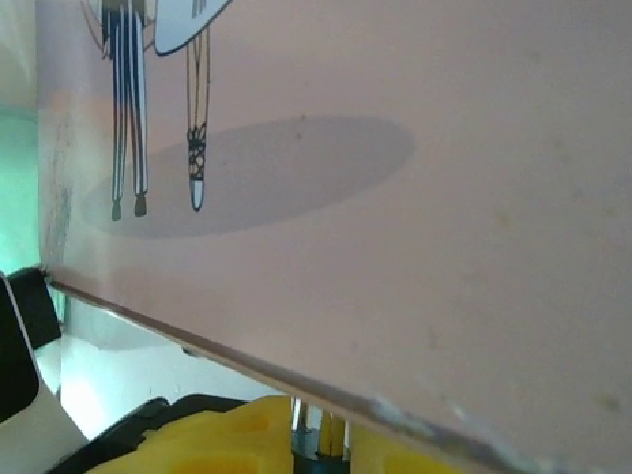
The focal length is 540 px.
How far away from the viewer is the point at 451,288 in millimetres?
50

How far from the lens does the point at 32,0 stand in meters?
0.616

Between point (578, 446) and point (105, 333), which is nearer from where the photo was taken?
point (578, 446)

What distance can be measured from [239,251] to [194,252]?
0.014 m

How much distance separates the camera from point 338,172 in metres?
0.061

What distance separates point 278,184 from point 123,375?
0.381 meters

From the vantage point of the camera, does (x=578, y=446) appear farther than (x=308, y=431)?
No

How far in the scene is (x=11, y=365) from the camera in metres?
0.143

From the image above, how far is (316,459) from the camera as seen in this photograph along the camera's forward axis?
72mm

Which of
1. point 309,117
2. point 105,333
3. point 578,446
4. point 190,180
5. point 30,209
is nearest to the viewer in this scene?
point 578,446

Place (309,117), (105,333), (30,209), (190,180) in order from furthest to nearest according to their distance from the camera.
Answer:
1. (30,209)
2. (105,333)
3. (190,180)
4. (309,117)

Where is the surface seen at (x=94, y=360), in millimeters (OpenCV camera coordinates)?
(-200, 111, 481)

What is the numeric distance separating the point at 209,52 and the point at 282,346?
47 millimetres

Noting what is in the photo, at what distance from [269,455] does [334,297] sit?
2.5 centimetres

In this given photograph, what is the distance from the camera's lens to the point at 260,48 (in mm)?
72

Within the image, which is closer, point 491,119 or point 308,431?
point 491,119

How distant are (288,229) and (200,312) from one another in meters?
0.026

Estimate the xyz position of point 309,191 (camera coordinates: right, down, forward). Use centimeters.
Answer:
(-0.1, -0.6, 6.5)

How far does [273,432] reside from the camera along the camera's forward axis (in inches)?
3.03

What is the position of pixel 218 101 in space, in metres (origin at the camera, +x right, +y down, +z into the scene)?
(-0.015, -0.021, 0.081)

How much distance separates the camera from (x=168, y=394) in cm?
32.4

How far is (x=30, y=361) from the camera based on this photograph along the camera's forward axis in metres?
0.148

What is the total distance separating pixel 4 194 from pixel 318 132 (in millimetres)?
554
